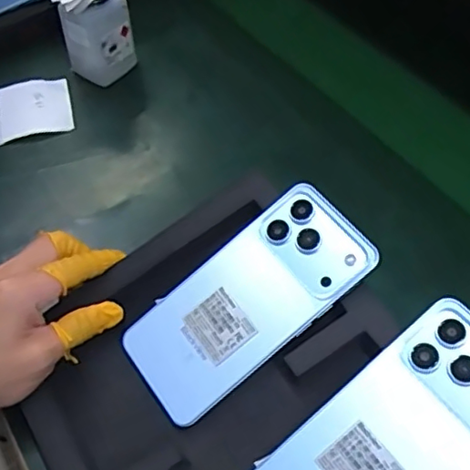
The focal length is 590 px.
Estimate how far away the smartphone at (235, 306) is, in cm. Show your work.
Edge pixels: (148, 387), (346, 217)
Actual size across the view ~ 16.6 cm
Size in pixels = sqrt((346 - 148)**2 + (387 - 217)**2) = 261 px
Distance = focal length * actual size / size in pixels = 590 * 16.6 / 261 = 37.5 cm
